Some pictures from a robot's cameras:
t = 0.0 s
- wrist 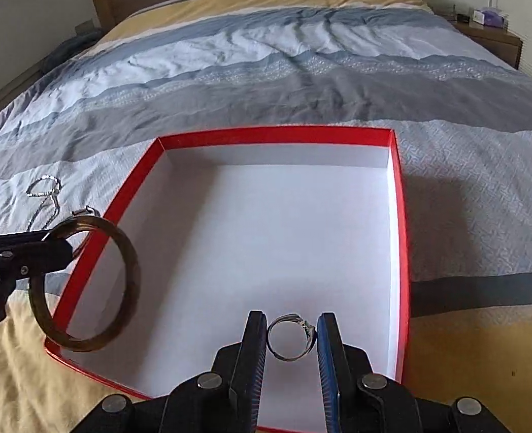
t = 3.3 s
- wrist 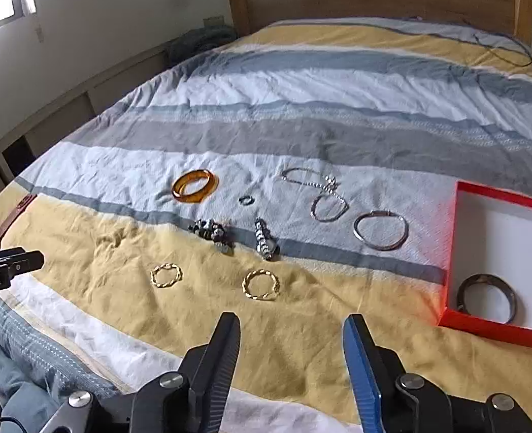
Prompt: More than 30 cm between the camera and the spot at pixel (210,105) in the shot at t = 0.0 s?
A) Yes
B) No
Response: A) Yes

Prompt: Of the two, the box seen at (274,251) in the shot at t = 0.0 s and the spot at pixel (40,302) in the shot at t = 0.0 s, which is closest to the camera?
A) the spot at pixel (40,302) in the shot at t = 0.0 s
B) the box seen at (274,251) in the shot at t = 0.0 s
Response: A) the spot at pixel (40,302) in the shot at t = 0.0 s

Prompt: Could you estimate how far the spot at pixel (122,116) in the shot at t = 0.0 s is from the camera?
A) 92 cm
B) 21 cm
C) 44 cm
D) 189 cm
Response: C) 44 cm

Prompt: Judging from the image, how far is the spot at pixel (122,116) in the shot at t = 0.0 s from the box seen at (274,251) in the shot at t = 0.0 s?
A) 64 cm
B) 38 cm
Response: B) 38 cm

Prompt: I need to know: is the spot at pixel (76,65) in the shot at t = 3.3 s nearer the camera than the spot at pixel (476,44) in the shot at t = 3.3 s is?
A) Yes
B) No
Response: B) No

